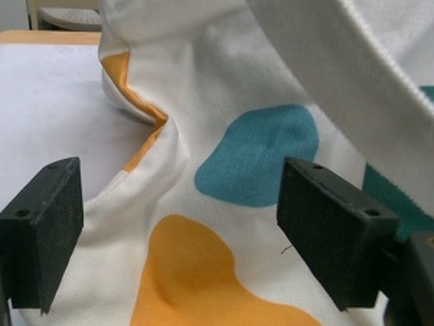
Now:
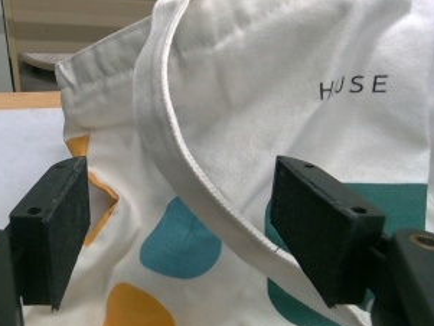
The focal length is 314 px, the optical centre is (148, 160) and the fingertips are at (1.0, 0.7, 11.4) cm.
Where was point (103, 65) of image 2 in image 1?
out of view
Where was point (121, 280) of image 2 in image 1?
[170, 212]
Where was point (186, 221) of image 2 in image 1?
[260, 138]
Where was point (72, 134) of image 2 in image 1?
[109, 52]
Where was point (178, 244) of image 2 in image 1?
[250, 164]
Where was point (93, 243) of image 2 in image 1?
[136, 168]
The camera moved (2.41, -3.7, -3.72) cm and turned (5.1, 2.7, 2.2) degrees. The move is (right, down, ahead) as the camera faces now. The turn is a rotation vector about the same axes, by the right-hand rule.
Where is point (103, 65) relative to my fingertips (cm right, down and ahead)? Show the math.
Same point in image 1: out of view, so can't triangulate
Depth by eye: about 21.8 cm
Right of the camera = (x - centre x) * depth / focal length = (103 - 148) * 21.8 / 314 = -3.1 cm
Down from the camera = (y - centre y) * depth / focal length = (65 - 160) * 21.8 / 314 = -6.6 cm
Offset = (right, down, depth) - fingertips = (-3.1, -6.6, 21.8) - (1.0, 0.7, 11.4) = (-4.1, -7.3, 10.4) cm
Is that point where the fingertips would close? no
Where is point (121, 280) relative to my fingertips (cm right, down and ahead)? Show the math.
Same point in image 1: (170, 212)
Lens distortion: small
Corrected for the turn = (170, 212) rotated by (-5.1, -2.7, -2.2) degrees = (158, 240)
Parallax in y = 240 - 280 = -40 px
Pixels from centre = 240 - 160 = 80 px
Depth = (focal length * move down - pixels from centre * move ahead) / parallax = (314 * (-3.7) - 80 * (-3.72)) / (-40) = (-1161.8 - (-297.6)) / (-40) = -864.2 / (-40) = 21.6 cm
Right of the camera = (x - centre x) * depth / focal length = (121 - 148) * 21.6 / 314 = -1.9 cm
Down from the camera = (y - centre y) * depth / focal length = (280 - 160) * 21.6 / 314 = 8.3 cm
Offset = (right, down, depth) - fingertips = (-1.9, 8.3, 21.6) - (1.0, 0.7, 11.4) = (-2.9, 7.6, 10.2) cm
Is that point where the fingertips would close? no
